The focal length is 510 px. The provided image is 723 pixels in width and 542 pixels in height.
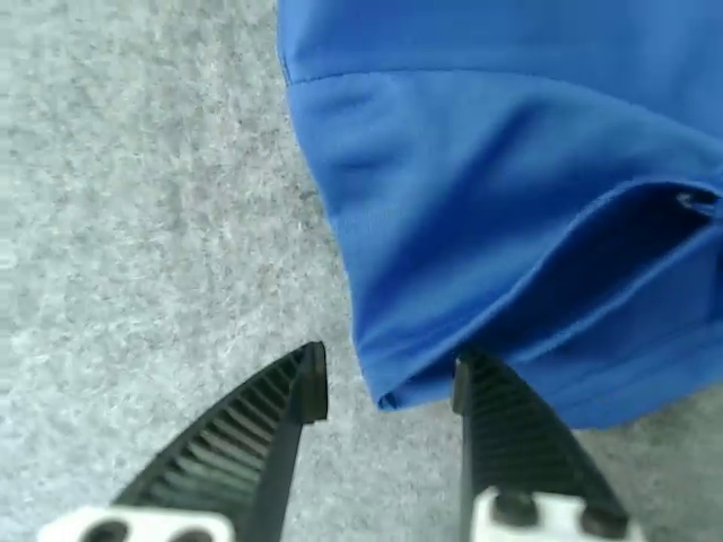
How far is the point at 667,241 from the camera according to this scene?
141 millimetres

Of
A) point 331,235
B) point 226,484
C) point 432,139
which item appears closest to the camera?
point 226,484

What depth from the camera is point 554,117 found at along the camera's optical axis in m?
0.139

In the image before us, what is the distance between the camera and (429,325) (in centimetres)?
14.4

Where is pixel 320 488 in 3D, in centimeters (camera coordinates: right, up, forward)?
(-1.4, -7.5, 17.7)

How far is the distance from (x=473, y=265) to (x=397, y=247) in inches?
0.88

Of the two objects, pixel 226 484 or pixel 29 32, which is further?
pixel 29 32

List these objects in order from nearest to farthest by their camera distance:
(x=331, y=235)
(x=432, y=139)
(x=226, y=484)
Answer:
(x=226, y=484) < (x=432, y=139) < (x=331, y=235)

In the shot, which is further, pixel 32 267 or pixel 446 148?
pixel 32 267

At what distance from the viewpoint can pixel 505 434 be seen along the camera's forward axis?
9.6 cm

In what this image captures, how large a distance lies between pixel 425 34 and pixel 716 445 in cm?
16.2

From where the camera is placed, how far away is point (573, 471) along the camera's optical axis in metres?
0.086

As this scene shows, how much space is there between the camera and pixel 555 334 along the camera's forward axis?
13.9 cm

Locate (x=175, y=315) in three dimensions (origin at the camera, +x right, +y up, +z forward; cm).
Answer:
(-6.1, -1.4, 16.8)

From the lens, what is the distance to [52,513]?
0.606 feet

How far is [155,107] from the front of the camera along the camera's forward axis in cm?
15.6

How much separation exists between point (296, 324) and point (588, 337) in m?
0.088

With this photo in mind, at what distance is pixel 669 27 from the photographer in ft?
0.457

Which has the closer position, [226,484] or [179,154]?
[226,484]

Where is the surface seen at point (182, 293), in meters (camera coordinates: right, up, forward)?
(-0.058, -0.007, 0.167)

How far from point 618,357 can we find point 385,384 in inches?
2.72

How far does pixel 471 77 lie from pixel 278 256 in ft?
0.256
